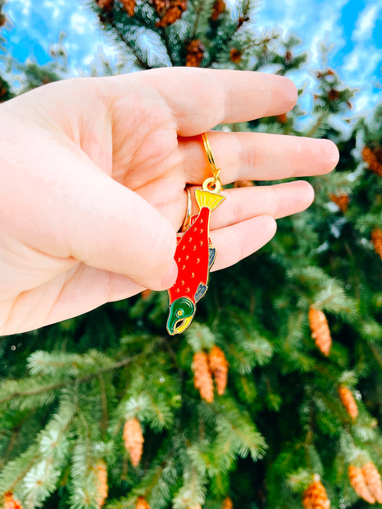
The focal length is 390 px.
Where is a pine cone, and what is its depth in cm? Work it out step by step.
Location: (202, 376)
Endpoints: (197, 352), (208, 402)
Apparent size = sqrt((208 - 197)**2 + (402 - 352)**2) = 51 px
Real size ~ 7.5 cm
Depth = focal length * real size / apparent size = 390 * 7.5 / 51 = 57.4 cm
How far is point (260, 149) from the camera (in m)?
0.607
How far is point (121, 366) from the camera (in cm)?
63.8
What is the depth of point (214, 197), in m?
0.588
